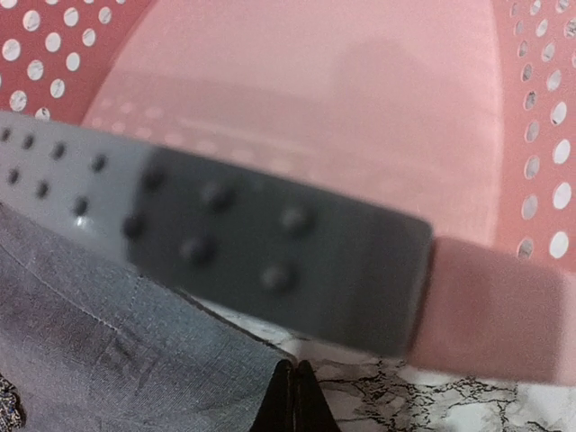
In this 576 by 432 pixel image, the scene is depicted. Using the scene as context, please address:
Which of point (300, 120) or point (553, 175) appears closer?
point (553, 175)

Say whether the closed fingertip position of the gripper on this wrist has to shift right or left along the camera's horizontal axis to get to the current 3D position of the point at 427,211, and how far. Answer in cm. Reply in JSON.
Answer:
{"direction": "right", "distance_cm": 4.8}

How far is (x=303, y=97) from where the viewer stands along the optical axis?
0.378 feet

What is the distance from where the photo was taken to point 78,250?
0.361 feet

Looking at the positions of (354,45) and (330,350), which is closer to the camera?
(330,350)

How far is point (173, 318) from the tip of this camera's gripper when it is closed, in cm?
4.7

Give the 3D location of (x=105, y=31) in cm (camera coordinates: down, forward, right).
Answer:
(-9.1, 11.4, -9.1)

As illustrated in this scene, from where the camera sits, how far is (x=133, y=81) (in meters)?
0.12

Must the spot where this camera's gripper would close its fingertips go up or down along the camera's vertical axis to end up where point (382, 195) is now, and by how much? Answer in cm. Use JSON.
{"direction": "up", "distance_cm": 5.9}

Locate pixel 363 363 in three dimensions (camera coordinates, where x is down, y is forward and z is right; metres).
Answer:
(0.051, 0.095, 0.025)

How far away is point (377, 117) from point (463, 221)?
0.05m

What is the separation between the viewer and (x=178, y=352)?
0.324 ft

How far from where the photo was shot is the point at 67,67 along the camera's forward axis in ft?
0.34

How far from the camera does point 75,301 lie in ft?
0.34

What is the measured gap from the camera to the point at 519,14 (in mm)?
95

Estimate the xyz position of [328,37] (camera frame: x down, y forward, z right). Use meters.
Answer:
(-0.079, 0.121, 0.017)

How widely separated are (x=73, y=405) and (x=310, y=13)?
0.685ft

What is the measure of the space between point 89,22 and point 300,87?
10.6 cm

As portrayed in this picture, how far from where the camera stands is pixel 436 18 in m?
0.12

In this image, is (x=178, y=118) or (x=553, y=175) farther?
(x=178, y=118)

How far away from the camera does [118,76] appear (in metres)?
0.12

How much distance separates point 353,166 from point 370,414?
90 mm

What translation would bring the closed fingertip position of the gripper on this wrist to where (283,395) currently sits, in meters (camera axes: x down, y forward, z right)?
(-0.005, -0.022, -0.003)

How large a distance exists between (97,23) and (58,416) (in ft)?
0.60

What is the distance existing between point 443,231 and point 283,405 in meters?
0.08
